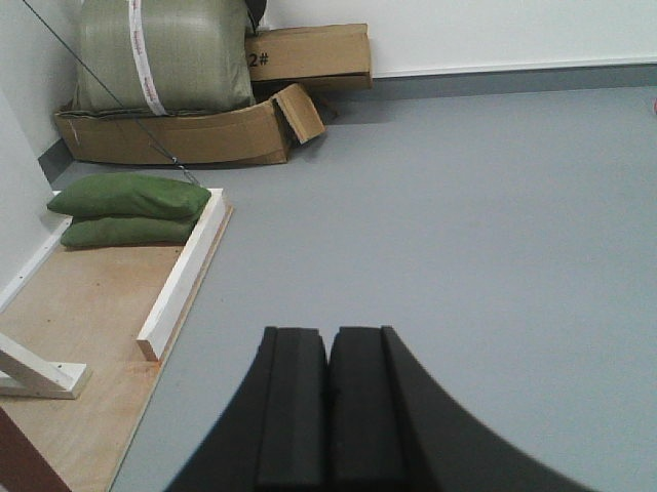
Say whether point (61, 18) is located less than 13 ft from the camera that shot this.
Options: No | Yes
Yes
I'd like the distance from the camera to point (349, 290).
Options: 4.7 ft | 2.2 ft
4.7 ft
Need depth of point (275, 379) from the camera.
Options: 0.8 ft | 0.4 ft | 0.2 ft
0.4 ft
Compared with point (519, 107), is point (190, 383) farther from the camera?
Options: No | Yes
No
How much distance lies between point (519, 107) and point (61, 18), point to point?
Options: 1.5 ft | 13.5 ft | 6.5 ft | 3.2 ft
6.5 ft
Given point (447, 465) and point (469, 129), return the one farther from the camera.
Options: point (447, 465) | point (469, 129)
point (469, 129)
